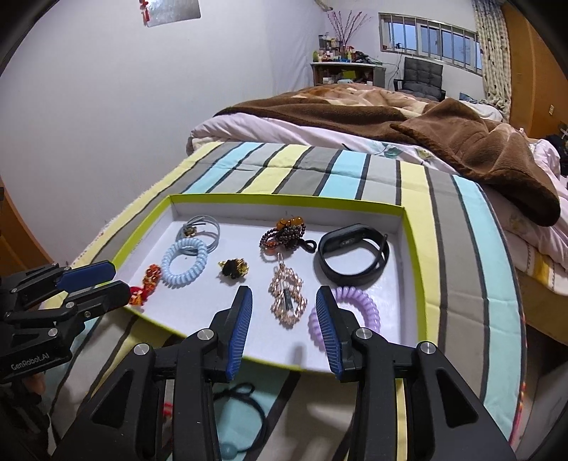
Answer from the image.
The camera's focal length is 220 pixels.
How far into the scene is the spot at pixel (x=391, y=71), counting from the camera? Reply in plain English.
It's 1.663 m away.
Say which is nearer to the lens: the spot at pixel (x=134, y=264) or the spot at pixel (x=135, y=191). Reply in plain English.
That's the spot at pixel (x=134, y=264).
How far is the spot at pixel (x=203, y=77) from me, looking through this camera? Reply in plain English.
Its depth is about 1.086 m.
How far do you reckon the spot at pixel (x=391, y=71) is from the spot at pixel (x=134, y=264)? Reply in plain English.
Around 2.750 m, point to point.
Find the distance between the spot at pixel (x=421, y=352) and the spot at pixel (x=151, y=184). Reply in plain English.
It comes to 1.448 m.
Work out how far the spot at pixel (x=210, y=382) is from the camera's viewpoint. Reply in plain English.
Somewhere near 0.062 m.
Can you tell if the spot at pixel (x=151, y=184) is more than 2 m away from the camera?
no
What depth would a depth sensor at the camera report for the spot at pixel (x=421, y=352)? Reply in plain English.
It's roughly 0.061 m from the lens.
